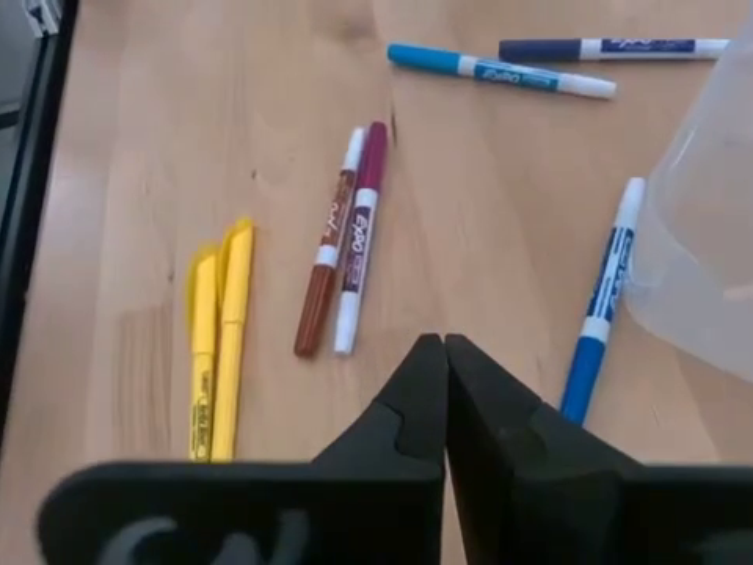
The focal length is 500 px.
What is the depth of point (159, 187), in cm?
32.4
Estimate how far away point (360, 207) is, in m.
0.273
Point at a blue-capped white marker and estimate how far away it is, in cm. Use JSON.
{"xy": [432, 60], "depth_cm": 31.6}
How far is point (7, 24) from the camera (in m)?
0.438
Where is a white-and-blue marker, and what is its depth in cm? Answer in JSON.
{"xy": [518, 49], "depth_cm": 30.9}
